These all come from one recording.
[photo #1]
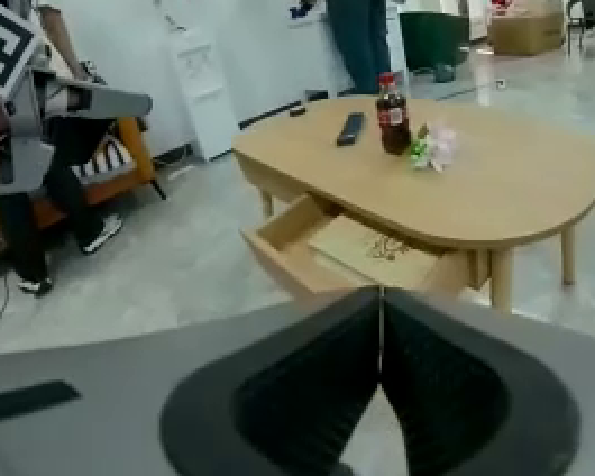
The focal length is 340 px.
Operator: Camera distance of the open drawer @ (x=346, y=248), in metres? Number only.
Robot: 0.57
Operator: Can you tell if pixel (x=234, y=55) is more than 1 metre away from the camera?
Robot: yes
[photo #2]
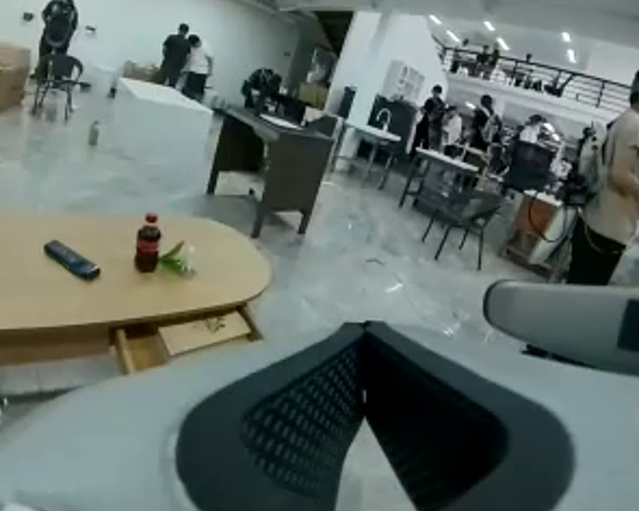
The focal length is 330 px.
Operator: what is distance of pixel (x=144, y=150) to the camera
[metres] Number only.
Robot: 2.85
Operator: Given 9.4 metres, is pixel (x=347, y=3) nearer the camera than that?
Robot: yes
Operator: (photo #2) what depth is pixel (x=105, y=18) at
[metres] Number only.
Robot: 4.05
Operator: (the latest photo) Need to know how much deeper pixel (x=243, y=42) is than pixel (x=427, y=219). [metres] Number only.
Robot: 1.01
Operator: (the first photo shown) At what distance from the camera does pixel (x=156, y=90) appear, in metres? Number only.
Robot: 2.28
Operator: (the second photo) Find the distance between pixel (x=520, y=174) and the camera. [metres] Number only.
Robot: 3.18
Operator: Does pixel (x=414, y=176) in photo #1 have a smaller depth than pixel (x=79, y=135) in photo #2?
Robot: yes
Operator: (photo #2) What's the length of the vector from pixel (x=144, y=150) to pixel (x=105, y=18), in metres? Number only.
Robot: 3.57
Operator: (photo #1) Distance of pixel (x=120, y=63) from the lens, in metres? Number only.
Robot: 2.08
